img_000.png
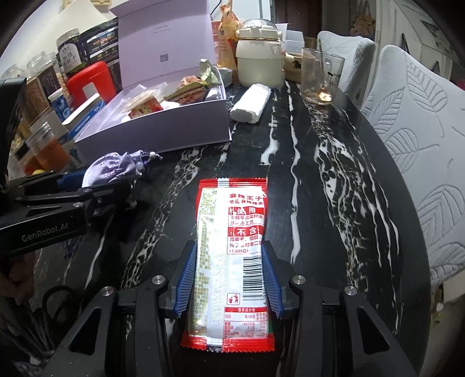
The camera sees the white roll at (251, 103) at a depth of 24.5 centimeters.
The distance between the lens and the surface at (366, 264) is 11.3 centimeters.
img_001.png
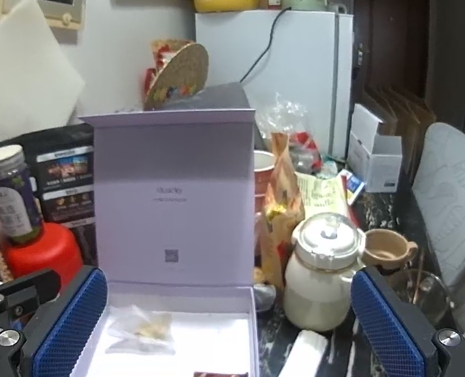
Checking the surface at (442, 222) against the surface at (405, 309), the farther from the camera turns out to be the surface at (442, 222).
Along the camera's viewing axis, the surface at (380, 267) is 45.1 centimeters out.
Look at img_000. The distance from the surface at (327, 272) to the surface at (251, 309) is 7.1 centimeters.
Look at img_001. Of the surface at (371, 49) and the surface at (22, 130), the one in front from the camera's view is the surface at (22, 130).
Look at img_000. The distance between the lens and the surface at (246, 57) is 26.7 centimeters.
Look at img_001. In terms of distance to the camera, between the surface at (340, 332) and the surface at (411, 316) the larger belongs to the surface at (340, 332).
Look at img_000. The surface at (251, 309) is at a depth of 9.1 centimeters.
